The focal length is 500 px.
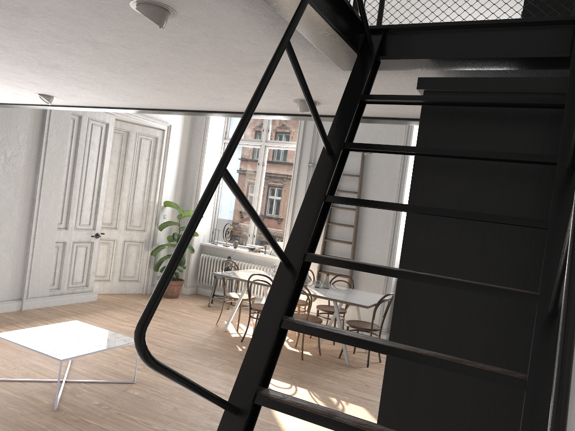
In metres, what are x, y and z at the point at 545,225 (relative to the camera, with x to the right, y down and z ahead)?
(0.77, 0.02, 1.49)

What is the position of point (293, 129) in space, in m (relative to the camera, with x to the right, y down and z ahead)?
(0.11, -1.57, 8.71)

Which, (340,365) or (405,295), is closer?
(405,295)

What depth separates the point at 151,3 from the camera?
1869 millimetres

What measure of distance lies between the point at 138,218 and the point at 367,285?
392cm

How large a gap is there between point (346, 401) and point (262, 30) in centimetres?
382

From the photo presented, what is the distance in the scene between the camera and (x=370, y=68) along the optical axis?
2065 millimetres

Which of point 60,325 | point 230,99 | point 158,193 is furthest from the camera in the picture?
point 158,193

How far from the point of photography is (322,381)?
5.28 metres

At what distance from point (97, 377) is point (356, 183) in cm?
460

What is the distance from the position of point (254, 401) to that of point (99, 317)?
18.6 ft

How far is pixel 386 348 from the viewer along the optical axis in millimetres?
1464

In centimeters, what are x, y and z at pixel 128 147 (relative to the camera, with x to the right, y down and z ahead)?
(-258, -117, 807)

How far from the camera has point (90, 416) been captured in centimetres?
379

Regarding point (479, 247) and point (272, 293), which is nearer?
point (272, 293)

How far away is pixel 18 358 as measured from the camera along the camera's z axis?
4.75 meters

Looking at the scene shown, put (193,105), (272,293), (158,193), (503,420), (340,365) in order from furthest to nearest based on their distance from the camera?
(158,193), (340,365), (193,105), (503,420), (272,293)

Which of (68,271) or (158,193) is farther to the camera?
(158,193)

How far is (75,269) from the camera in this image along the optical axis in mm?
7216

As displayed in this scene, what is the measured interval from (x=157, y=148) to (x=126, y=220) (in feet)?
4.28

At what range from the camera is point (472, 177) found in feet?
6.40

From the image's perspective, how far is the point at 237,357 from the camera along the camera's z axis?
572 centimetres

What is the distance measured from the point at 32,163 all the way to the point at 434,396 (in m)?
5.99
